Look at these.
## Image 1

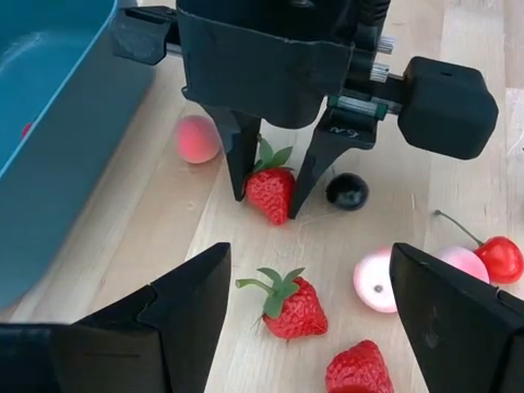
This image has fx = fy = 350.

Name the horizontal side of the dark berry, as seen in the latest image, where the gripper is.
Left
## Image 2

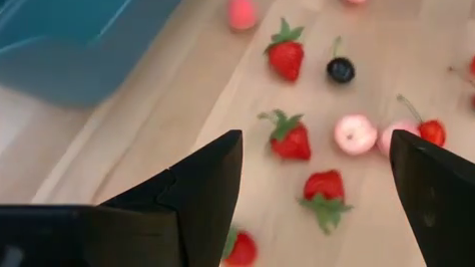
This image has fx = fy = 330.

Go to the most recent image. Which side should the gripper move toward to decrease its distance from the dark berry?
Right
